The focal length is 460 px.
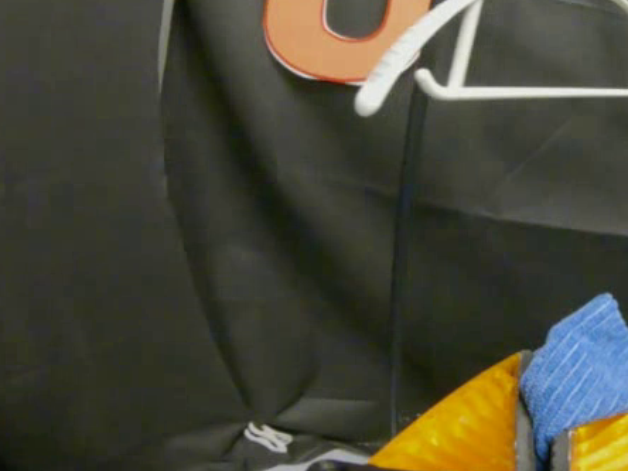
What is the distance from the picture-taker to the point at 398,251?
510 mm

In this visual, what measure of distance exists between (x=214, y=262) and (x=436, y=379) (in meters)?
0.523

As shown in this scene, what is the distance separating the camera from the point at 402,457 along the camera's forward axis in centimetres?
9.3

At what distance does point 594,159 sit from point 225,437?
1.176 metres

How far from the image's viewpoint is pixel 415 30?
0.173m

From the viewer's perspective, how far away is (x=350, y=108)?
2.061 ft

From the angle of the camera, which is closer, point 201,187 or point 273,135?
point 273,135

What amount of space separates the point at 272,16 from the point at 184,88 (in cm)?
21.3

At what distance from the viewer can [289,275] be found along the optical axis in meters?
0.894

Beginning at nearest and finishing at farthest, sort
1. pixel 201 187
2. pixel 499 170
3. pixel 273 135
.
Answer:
1. pixel 499 170
2. pixel 273 135
3. pixel 201 187

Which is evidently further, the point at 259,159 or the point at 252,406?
the point at 252,406

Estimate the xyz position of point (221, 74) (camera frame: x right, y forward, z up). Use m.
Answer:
(-0.170, 0.683, 0.268)

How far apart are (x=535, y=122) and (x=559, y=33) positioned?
0.467 ft

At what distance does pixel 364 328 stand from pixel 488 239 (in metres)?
0.377

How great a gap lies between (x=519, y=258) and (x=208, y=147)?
0.563 metres

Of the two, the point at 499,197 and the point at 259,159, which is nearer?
the point at 499,197

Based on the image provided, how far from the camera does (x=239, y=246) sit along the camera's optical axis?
0.884m

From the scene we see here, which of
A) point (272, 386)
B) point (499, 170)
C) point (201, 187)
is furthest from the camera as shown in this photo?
point (272, 386)

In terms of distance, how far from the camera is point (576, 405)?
0.092m

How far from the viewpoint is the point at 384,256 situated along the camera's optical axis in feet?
2.536

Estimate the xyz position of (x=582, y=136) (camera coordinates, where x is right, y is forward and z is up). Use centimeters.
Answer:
(35.1, 50.7, 14.9)

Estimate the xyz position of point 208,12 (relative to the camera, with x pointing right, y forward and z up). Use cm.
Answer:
(-20.6, 62.9, 36.1)

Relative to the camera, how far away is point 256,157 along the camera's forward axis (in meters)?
0.750
